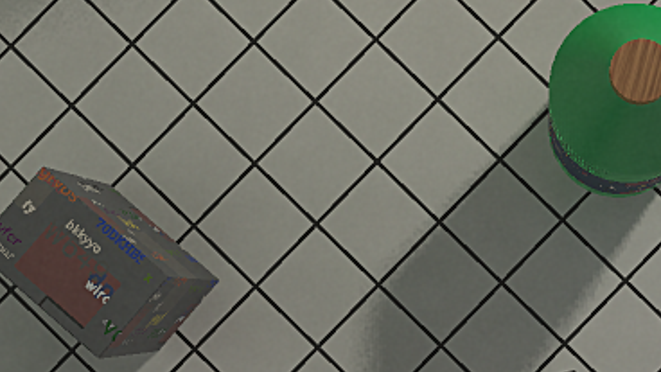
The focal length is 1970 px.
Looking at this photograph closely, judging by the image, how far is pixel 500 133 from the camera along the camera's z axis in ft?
4.073

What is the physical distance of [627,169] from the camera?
0.998 meters

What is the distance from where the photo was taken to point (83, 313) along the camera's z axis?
109.3cm

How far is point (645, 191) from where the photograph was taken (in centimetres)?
122.0

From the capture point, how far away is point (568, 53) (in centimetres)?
99.6

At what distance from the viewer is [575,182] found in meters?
1.230

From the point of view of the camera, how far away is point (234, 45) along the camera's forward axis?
4.145 feet

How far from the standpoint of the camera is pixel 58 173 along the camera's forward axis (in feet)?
3.688

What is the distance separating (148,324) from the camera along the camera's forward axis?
45.14 inches
